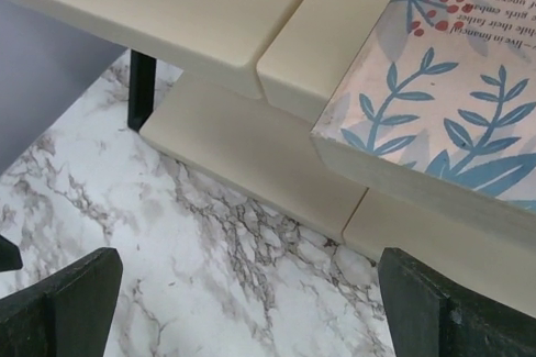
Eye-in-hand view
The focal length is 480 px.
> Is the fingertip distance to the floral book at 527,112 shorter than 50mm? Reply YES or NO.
NO
